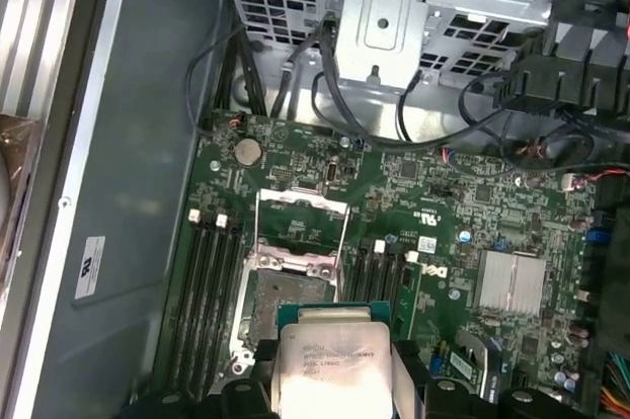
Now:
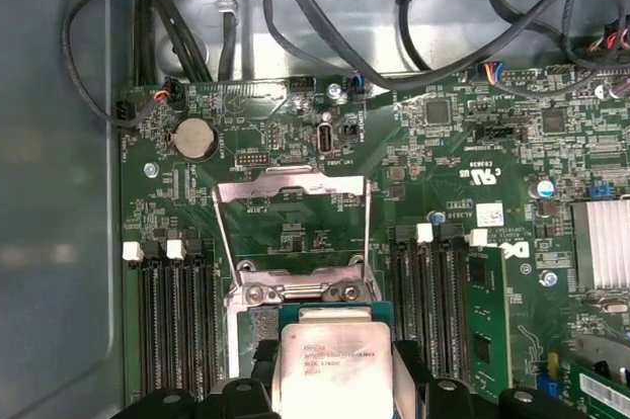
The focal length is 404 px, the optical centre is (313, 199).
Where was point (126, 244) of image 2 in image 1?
[192, 210]
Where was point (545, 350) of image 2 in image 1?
[441, 339]
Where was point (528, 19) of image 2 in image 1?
[479, 125]
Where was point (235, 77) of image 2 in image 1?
[282, 115]
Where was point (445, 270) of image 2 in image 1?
[388, 273]
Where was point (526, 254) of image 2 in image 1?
[444, 275]
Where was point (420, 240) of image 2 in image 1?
[376, 250]
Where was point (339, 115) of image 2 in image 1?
[344, 158]
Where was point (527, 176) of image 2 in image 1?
[457, 225]
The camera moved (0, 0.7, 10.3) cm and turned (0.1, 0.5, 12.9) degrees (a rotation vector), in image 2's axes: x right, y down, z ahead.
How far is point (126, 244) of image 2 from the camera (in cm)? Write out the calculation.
In image 1: (192, 210)
Lens distortion: small
Corrected for the turn = (192, 210) rotated by (-0.1, -0.5, -12.9) degrees = (194, 238)
Parallax in x = 194 - 126 = 68 px
Pixels from centre = 194 - 313 = -119 px
Depth = (focal length * move right - pixels from centre * move ahead) / parallax = (404 * 0 - (-119) * 10.3) / 68 = (0 - (-1225.7)) / 68 = 1225.7 / 68 = 18.0 cm
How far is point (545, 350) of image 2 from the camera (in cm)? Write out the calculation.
In image 1: (441, 339)
Lens distortion: small
Corrected for the turn = (441, 339) rotated by (-0.1, -0.5, -12.9) degrees = (465, 308)
Parallax in x = 465 - 545 = -80 px
Pixels from centre = 465 - 313 = 152 px
Depth = (focal length * move right - pixels from centre * move ahead) / parallax = (404 * 0 - 152 * 10.3) / (-80) = (0 - 1565.6) / (-80) = -1565.6 / (-80) = 19.6 cm
